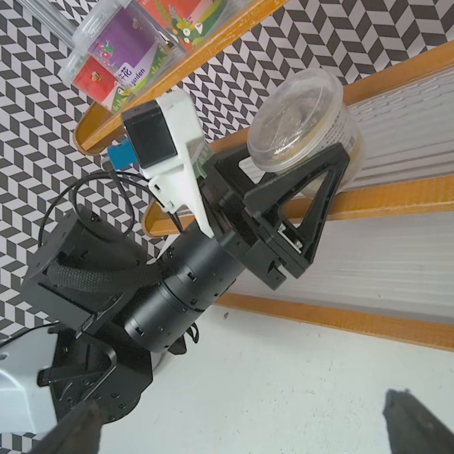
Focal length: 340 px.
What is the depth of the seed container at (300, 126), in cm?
25.7
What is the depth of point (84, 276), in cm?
22.6
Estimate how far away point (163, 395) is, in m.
0.499
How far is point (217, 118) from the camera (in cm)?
77.9
